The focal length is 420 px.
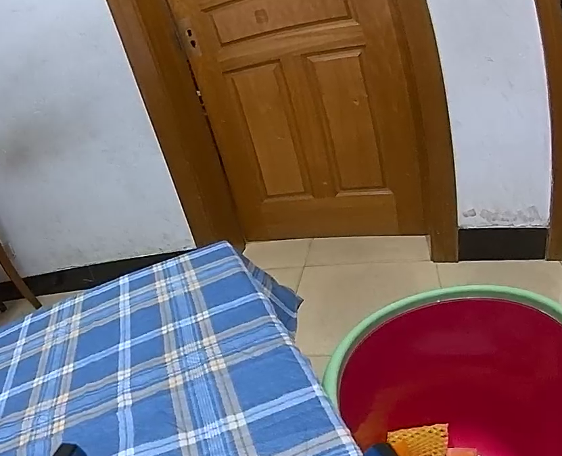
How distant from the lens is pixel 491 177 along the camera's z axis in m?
1.25

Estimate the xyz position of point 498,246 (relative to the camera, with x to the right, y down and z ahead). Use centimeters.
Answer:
(76.6, 2.1, 133.1)

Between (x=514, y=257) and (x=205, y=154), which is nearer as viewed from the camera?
(x=514, y=257)

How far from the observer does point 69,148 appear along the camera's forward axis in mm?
1520

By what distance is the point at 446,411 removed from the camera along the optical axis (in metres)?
0.42

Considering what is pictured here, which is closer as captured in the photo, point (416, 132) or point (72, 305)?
point (72, 305)

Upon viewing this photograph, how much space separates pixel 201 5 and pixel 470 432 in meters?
1.58

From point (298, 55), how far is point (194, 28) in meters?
0.41

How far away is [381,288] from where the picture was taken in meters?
1.34

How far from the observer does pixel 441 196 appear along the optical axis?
4.307 feet

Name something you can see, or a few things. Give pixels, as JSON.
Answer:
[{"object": "orange mesh wrapper", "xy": [420, 444]}]

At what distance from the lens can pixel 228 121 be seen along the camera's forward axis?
162.7 cm

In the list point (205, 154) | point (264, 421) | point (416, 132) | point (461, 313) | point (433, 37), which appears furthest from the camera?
point (205, 154)

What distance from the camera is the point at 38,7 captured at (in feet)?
4.09

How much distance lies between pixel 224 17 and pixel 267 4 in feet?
0.56

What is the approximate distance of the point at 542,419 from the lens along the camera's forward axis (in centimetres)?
33.7

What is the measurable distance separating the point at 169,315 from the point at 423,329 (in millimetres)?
261

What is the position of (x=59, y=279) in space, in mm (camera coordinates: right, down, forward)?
(-1099, 213, 1853)
